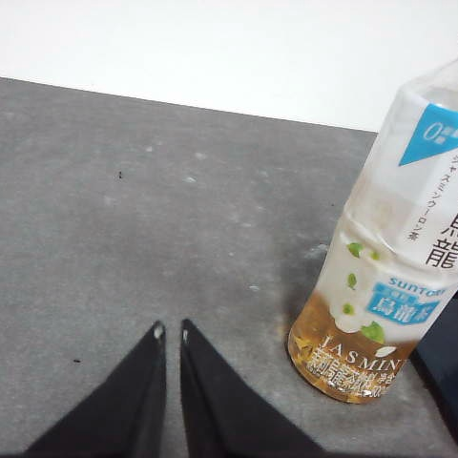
How far left or right should I steer the arm to line up with the bottle? Answer in a sentence.
Answer: The left/right gap between the gripper fingers and the bottle measures 100 millimeters to the right.
Along the tool's pointing axis, how far past the tip is the bottle? Answer in a sentence.
Answer: The approach depth from the fingertips to the bottle is about 74 millimeters.
